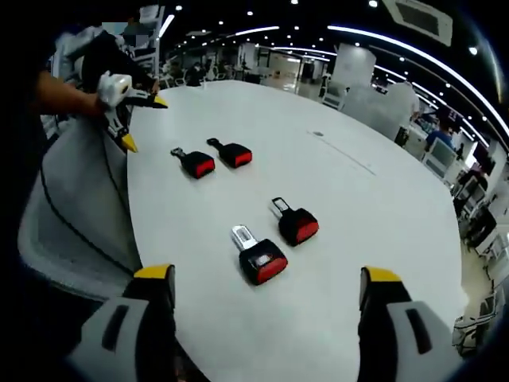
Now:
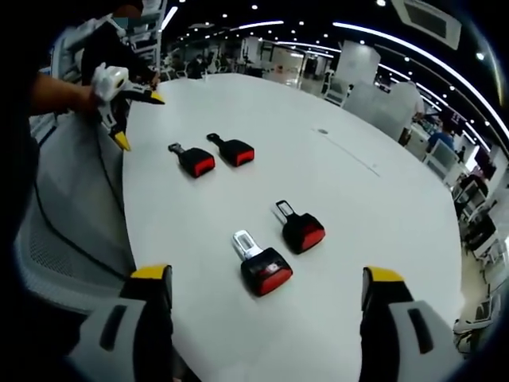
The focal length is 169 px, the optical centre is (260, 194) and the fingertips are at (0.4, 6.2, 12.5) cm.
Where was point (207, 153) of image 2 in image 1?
[207, 156]
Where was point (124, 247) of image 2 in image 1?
[130, 244]
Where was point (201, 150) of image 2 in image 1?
[202, 154]
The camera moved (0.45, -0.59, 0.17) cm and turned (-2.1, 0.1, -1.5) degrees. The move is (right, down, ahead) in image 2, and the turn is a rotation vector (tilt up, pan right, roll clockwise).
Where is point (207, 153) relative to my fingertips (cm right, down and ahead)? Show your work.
Match in image 1: (207, 156)
Lens distortion: small
With the camera's turn undone = (207, 156) rotated by (2.1, -0.1, 1.5) degrees = (207, 148)
Parallax in y = 148 - 153 = -5 px, too small to triangulate
Estimated depth ≈ 30.8 cm
Right of the camera ≈ -10.3 cm
Down from the camera ≈ -8.0 cm
From the fingertips = (right, down, depth) - fingertips = (-10.3, -8.0, 30.8) - (0.4, 6.2, 12.5) = (-10.7, -14.2, 18.3) cm
Between the fingers? no
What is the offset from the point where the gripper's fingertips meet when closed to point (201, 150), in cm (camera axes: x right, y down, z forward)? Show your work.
Match in image 1: (202, 154)
Lens distortion: small
With the camera's turn undone = (202, 154) rotated by (2.1, -0.1, 1.5) degrees = (202, 146)
Parallax in y = 146 - 150 = -4 px, too small to triangulate
Estimated depth ≈ 31.1 cm
Right of the camera ≈ -11.6 cm
Down from the camera ≈ -8.6 cm
From the fingertips = (right, down, depth) - fingertips = (-11.6, -8.6, 31.1) - (0.4, 6.2, 12.5) = (-12.0, -14.8, 18.6) cm
Between the fingers? no
